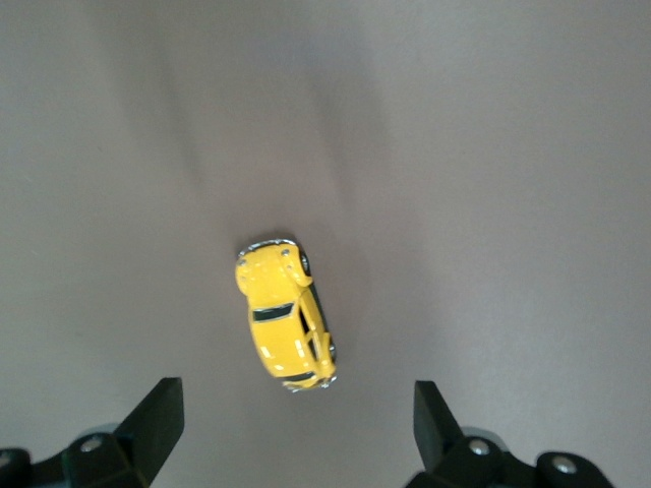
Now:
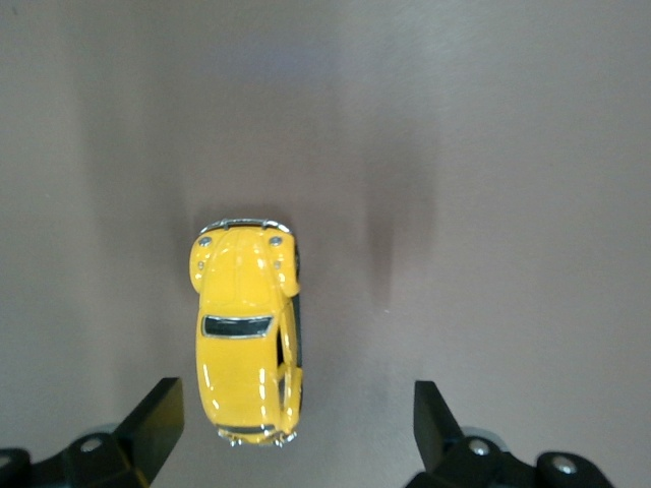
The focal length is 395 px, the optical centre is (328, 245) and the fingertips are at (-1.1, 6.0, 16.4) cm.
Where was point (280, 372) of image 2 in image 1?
[308, 337]
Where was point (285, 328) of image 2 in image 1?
[305, 308]
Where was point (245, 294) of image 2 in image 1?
[274, 291]
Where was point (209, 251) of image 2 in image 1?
[246, 268]
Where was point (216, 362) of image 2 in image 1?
[266, 339]
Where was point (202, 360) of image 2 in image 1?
[258, 339]
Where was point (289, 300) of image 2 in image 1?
[306, 288]
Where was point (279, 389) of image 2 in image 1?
[310, 348]
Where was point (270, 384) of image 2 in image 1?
[304, 347]
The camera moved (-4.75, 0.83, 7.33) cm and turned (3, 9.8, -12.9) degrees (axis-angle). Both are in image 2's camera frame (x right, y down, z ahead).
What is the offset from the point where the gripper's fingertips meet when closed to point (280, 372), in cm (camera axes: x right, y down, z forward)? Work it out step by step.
Match in image 1: (308, 337)
Lens distortion: small
Without the rotation = (308, 337) rotated by (-3, -9.8, 12.9) degrees = (215, 347)
Parallax in x = 215 - 280 = -65 px
Pixels from centre = 215 - 328 = -113 px
Depth = (focal length · move right - pixels from centre · move ahead) / parallax = (395 · (-4.75) - (-113) · 7.33) / (-65) = (-1876.25 - (-828.29)) / (-65) = -1047.96 / (-65) = 16.1 cm
Right of the camera = (x - centre x) · depth / focal length = (280 - 328) · 16.1 / 395 = -2.0 cm
Down from the camera = (y - centre y) · depth / focal length = (372 - 245) · 16.1 / 395 = 5.2 cm
From the fingertips = (right, down, depth) - fingertips = (-2.0, 5.2, 16.1) - (-1.1, 6.0, 16.4) = (-0.9, -0.8, -0.3) cm
Would the fingertips close on that exact spot? yes
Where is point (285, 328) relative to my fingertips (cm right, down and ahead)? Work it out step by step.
Match in image 1: (305, 308)
Lens distortion: small
Without the rotation = (305, 308) rotated by (-3, -9.8, 12.9) degrees = (219, 317)
Parallax in x = 219 - 285 = -66 px
Pixels from centre = 219 - 328 = -109 px
Depth = (focal length · move right - pixels from centre · move ahead) / parallax = (395 · (-4.75) - (-109) · 7.33) / (-66) = (-1876.25 - (-798.97)) / (-66) = -1077.28 / (-66) = 16.3 cm
Right of the camera = (x - centre x) · depth / focal length = (285 - 328) · 16.3 / 395 = -1.8 cm
Down from the camera = (y - centre y) · depth / focal length = (328 - 245) · 16.3 / 395 = 3.4 cm
From the fingertips = (right, down, depth) - fingertips = (-1.8, 3.4, 16.3) - (-1.1, 6.0, 16.4) = (-0.7, -2.6, -0.1) cm
Would the fingertips close on that exact spot? no
